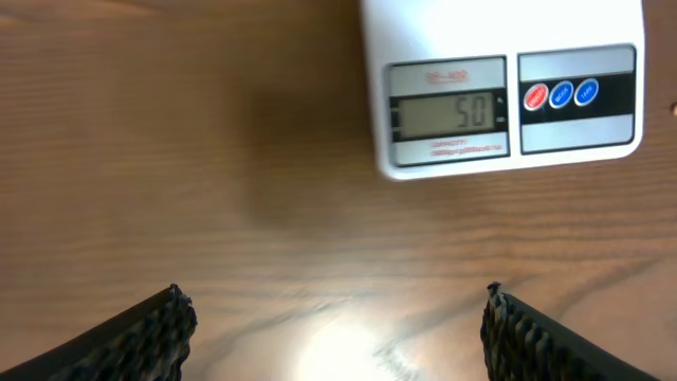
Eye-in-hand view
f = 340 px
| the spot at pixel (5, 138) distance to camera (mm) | 196 |
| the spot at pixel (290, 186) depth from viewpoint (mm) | 203 |
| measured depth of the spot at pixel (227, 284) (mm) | 201 |
